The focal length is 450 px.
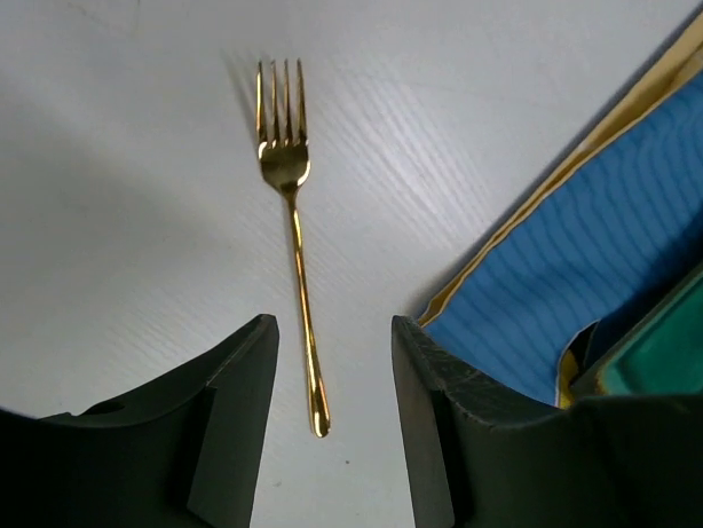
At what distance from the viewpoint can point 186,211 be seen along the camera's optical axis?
21.0 centimetres

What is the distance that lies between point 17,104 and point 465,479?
0.210 metres

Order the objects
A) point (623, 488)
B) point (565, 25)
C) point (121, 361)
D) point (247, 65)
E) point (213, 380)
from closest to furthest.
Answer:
point (623, 488) < point (213, 380) < point (247, 65) < point (121, 361) < point (565, 25)

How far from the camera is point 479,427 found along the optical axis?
5.4 cm

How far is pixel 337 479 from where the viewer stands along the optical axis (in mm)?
295

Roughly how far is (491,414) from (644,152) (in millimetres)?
280

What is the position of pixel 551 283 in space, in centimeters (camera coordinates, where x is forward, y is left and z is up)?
(29.0, -13.0, -1.3)

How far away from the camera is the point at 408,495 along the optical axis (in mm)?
322

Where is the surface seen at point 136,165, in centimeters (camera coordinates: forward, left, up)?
(19.7, 9.5, 4.3)

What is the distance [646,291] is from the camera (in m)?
0.320

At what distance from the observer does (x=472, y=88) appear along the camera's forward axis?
23.7 cm

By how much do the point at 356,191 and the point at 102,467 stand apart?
197mm

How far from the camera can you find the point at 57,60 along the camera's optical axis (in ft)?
0.580

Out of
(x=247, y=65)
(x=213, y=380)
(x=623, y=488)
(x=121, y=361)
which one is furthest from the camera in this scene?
(x=121, y=361)

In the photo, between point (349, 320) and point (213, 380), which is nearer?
point (213, 380)

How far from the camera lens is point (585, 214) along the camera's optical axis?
11.14 inches

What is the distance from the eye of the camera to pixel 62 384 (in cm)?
21.6

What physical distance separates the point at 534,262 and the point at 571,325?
6.3 cm

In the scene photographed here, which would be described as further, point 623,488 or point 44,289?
point 44,289

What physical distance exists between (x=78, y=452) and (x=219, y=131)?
180mm

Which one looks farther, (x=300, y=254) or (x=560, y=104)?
(x=560, y=104)

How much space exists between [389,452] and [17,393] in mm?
218

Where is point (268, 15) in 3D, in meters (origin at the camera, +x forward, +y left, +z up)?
(0.196, 0.036, 0.108)
